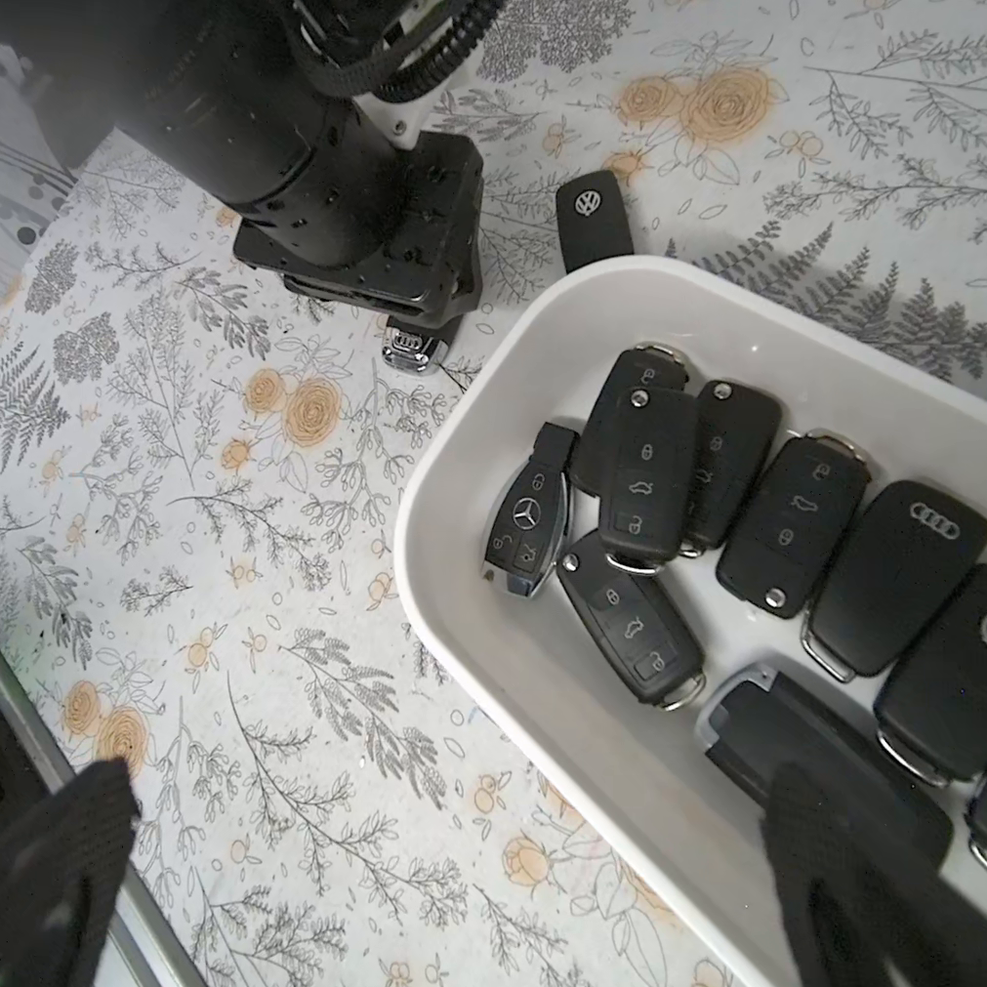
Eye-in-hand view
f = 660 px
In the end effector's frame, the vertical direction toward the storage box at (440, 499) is down.
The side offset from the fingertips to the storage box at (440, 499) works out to 0.4 centimeters to the left.
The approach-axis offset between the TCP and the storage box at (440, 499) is 17.2 centimeters.
